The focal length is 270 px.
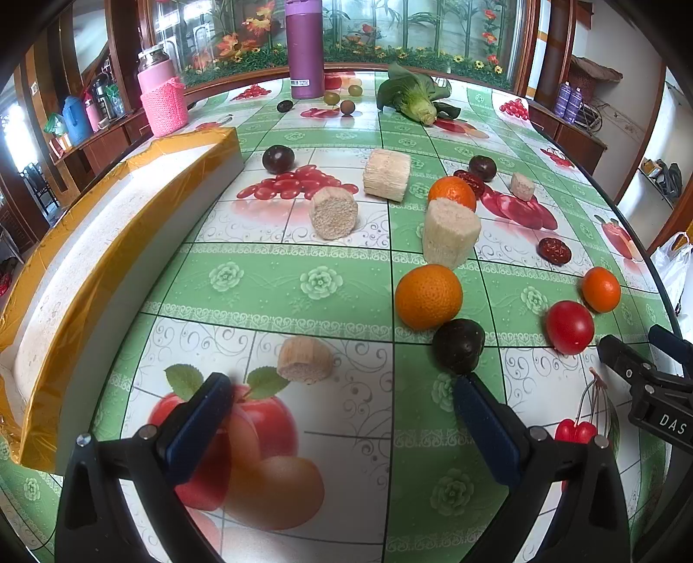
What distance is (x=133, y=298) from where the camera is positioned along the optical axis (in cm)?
12.2

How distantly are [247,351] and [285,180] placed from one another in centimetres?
14.7

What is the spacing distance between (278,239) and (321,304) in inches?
2.26

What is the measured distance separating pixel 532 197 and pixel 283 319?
0.259 m

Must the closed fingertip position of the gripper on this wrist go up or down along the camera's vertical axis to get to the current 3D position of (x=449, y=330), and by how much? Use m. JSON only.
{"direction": "up", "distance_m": 0.021}

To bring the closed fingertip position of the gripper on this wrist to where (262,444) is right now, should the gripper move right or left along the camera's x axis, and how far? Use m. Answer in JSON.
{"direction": "left", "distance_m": 0.034}

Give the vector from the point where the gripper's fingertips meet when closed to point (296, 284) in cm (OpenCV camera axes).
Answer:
(-2.5, -4.2, 1.3)

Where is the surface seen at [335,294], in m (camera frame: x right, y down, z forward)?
(-0.004, -0.002, 0.139)

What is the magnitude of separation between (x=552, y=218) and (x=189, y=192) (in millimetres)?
308

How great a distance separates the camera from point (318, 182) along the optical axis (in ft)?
0.648

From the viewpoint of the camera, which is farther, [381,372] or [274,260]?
[274,260]

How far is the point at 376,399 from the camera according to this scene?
10.9cm

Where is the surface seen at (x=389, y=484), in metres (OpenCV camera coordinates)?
(0.019, 0.075, 0.088)

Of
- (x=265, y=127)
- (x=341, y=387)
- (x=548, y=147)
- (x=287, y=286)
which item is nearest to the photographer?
(x=341, y=387)

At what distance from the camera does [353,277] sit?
146 mm

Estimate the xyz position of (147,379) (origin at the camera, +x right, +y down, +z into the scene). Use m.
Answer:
(-0.103, 0.043, 0.109)

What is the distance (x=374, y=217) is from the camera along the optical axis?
17.4cm

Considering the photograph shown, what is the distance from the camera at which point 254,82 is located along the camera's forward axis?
32.58 inches

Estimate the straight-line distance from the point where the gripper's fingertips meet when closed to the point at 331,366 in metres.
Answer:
0.017

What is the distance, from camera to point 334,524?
0.256 feet

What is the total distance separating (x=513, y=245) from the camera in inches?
6.42

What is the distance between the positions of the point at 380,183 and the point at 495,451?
165mm

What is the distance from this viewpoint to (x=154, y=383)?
10.8 centimetres

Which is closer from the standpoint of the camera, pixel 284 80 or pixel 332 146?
pixel 332 146

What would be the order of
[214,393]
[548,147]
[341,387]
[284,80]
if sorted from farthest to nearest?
[284,80], [548,147], [341,387], [214,393]

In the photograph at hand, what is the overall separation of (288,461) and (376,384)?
5.1cm

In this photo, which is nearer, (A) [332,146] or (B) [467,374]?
(B) [467,374]
